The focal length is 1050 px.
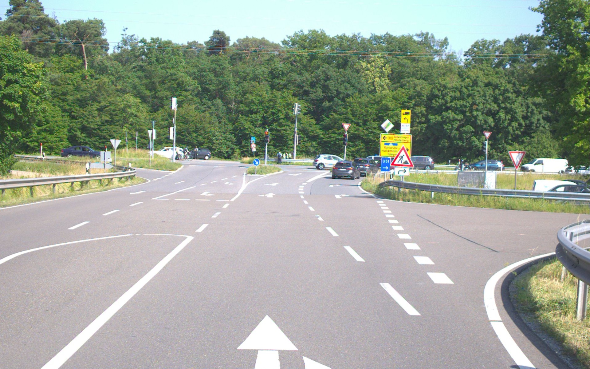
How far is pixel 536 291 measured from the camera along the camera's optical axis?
520 inches

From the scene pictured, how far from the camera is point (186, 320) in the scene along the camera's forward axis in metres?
10.3

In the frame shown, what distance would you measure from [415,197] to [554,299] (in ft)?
110

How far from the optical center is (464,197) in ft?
141

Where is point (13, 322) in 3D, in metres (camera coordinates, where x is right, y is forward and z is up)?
(-2.64, 9.95, -1.33)

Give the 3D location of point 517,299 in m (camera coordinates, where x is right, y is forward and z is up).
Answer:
(2.65, 12.48, -1.40)

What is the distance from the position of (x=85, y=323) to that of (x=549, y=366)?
14.3 feet

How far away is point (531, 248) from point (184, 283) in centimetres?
968

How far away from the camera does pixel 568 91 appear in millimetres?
44133

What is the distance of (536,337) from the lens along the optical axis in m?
9.68

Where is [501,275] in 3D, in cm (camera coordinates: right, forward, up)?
(302, 1528, -137)

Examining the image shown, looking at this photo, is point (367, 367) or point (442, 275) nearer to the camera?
point (367, 367)

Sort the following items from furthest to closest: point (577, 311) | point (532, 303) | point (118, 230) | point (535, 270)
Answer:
point (118, 230), point (535, 270), point (532, 303), point (577, 311)

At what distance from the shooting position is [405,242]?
21515 mm

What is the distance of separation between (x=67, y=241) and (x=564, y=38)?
26.3 m

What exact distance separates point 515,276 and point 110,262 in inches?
237

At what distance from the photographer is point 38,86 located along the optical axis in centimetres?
6708

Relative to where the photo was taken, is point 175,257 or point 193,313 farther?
point 175,257

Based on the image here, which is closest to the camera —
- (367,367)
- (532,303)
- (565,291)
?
(367,367)

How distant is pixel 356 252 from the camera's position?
18.8m

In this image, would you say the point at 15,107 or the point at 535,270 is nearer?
the point at 535,270

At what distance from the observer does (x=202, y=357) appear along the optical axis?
8.30 m

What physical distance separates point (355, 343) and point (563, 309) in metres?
3.11
